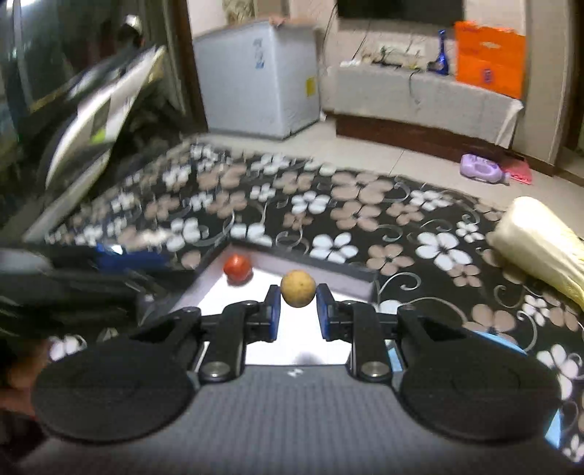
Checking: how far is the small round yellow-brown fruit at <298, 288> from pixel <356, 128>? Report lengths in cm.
Approximately 179.8 cm
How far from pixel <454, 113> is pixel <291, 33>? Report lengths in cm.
Approximately 118.2 cm
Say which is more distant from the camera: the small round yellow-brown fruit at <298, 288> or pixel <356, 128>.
Pixel <356, 128>
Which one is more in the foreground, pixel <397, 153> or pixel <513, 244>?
Pixel <513, 244>
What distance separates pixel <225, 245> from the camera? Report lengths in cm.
Approximately 30.9 cm
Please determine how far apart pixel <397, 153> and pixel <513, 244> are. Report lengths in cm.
Approximately 148.6 cm
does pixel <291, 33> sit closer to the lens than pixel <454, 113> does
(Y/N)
N
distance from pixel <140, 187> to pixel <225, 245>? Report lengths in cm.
Approximately 36.1 cm
